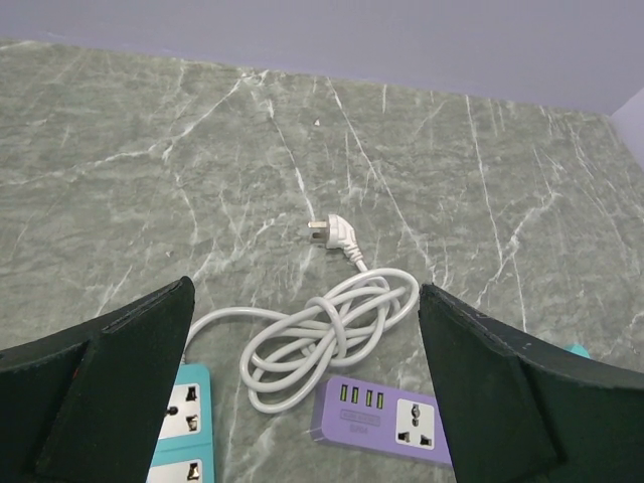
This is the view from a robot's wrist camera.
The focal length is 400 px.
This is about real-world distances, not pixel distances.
The direct distance between pixel <389, 428> and pixel <551, 444> works out to 26.9 centimetres.
The Euclidean distance from pixel <82, 263> to pixel <264, 389> measures 18.9 centimetres.
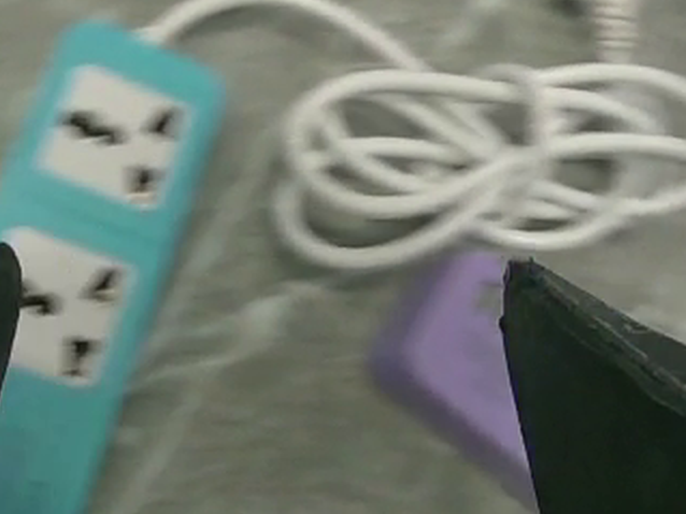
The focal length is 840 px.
The direct distance between pixel <469, 364> and pixel <435, 315> works out to 1.8 centimetres.
The Euclidean distance from pixel <336, 409> to pixel <239, 465> measures 3.6 centimetres.
